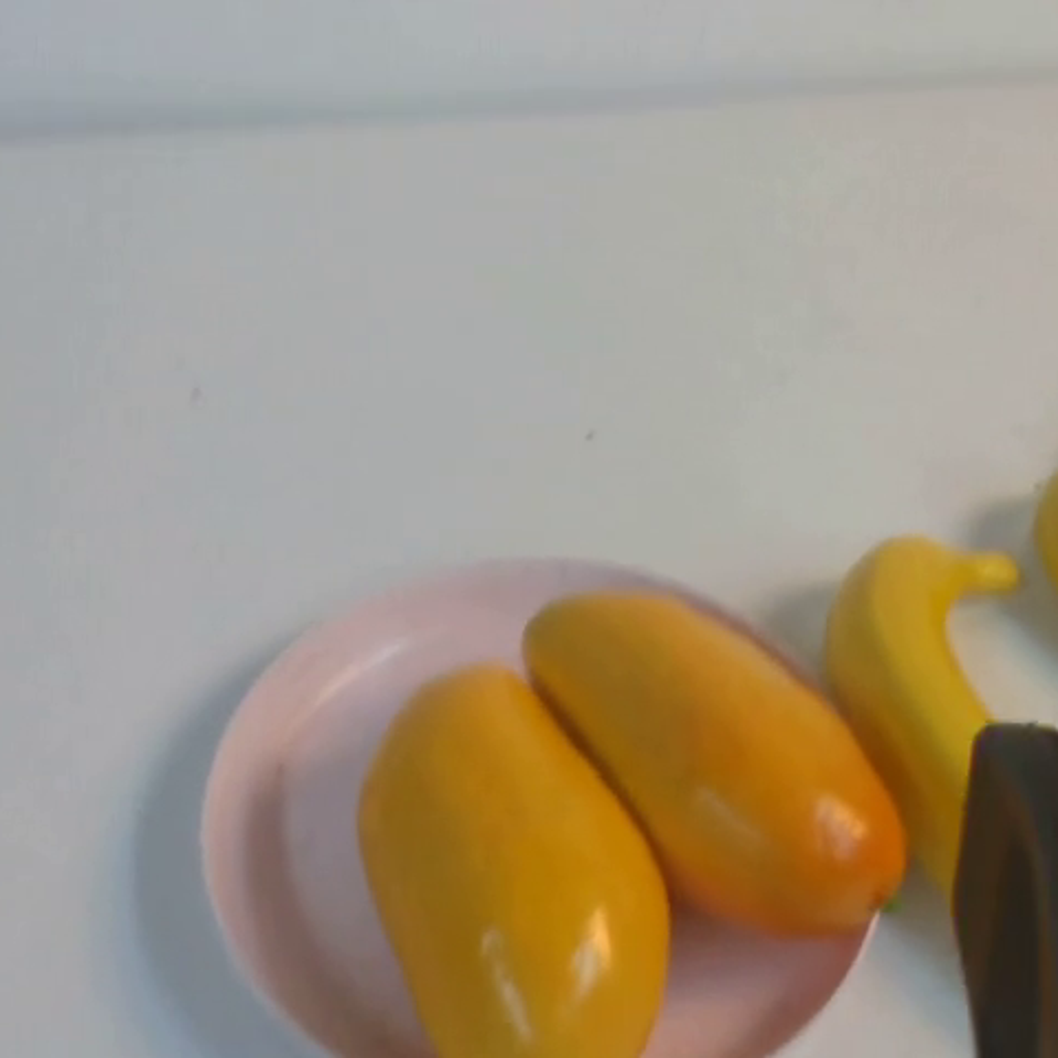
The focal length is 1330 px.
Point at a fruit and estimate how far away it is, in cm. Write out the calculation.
Pixel: (514, 871)
Opposite edges: (387, 927), (635, 829)
Span in the image = sqrt((635 - 387)**2 + (927 - 829)**2) = 267 px
True span ~ 6.2 cm
Depth = focal length * true span / span in the image = 1330 * 6.2 / 267 = 30.9 cm
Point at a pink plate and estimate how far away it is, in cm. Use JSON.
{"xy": [287, 891], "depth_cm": 34.8}
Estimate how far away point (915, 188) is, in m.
0.668
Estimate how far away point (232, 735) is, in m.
0.368
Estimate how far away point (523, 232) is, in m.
0.607
